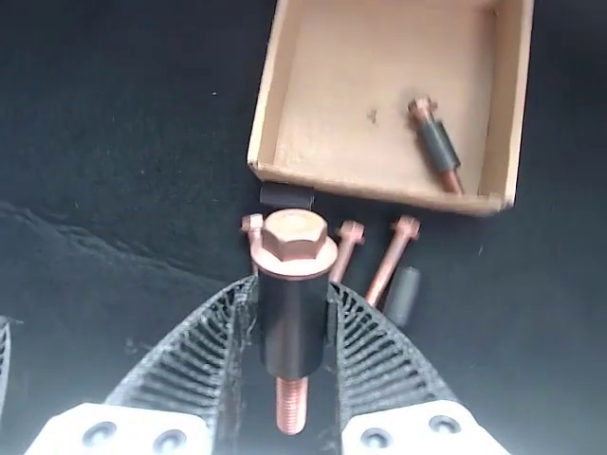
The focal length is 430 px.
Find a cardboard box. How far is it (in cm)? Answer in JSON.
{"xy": [276, 113], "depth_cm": 29.1}
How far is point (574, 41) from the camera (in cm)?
30.7
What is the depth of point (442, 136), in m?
0.286
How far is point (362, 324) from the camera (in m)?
0.108
